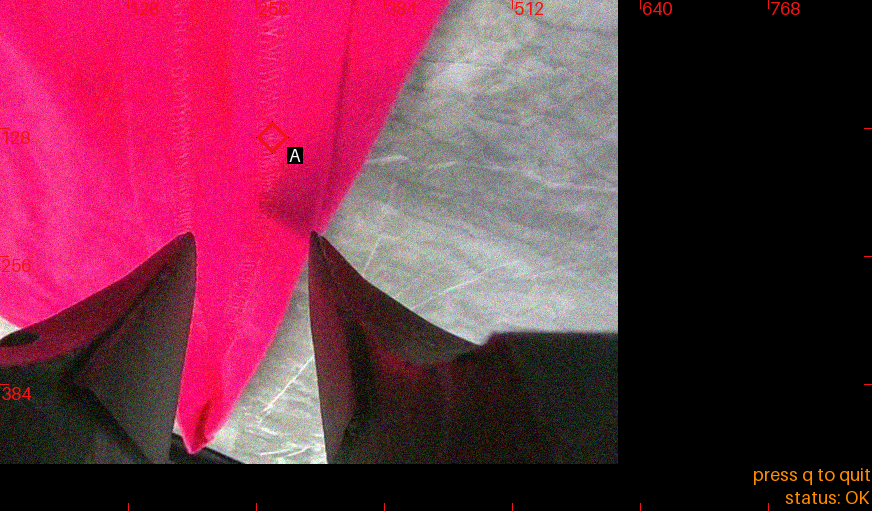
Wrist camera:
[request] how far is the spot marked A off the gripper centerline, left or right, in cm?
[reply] About 0.6 cm to the right.
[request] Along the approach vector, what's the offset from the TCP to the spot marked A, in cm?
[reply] 2.6 cm.
